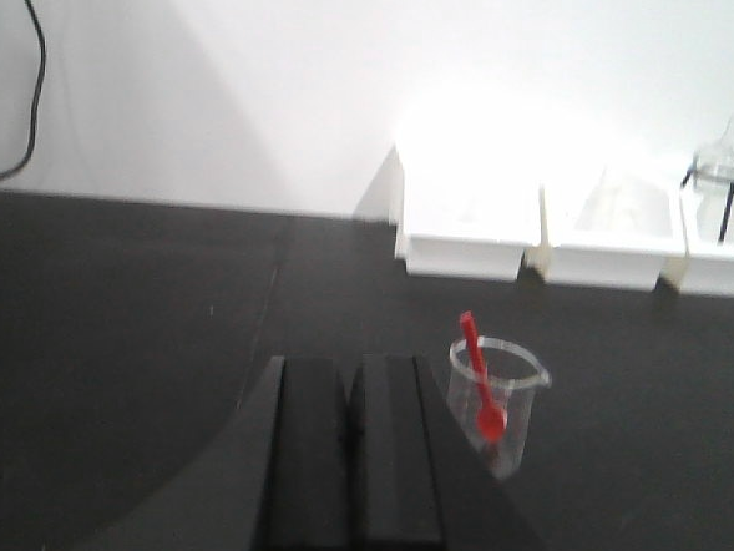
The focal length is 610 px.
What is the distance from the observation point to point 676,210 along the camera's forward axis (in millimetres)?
710

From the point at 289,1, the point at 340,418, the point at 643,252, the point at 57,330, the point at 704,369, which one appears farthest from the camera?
the point at 289,1

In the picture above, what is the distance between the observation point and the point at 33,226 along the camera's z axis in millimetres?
742

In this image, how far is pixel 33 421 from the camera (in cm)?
40.8

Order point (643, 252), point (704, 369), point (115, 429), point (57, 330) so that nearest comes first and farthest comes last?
point (115, 429)
point (57, 330)
point (704, 369)
point (643, 252)

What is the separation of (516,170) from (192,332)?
443 millimetres

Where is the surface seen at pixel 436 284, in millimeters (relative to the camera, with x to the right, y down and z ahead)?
(77, 10, 688)

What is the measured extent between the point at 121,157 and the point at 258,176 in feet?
0.631

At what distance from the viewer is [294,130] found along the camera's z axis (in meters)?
0.850

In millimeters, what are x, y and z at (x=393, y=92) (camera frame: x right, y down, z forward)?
(36, -251, 837)

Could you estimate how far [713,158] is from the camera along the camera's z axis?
0.738 m

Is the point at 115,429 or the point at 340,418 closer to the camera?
the point at 340,418

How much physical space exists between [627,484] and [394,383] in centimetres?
36.3

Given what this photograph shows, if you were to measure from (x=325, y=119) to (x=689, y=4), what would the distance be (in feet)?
1.645

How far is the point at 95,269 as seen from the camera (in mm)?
642

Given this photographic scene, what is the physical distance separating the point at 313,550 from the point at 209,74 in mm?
827

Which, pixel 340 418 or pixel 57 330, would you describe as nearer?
pixel 340 418

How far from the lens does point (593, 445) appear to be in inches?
17.59

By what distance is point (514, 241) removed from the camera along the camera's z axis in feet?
2.232

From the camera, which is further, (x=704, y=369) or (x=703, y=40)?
(x=703, y=40)

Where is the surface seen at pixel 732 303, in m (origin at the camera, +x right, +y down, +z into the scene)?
(0.411, 0.031, 0.717)

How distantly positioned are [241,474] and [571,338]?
55.9 centimetres

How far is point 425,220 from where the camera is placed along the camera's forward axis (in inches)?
27.20
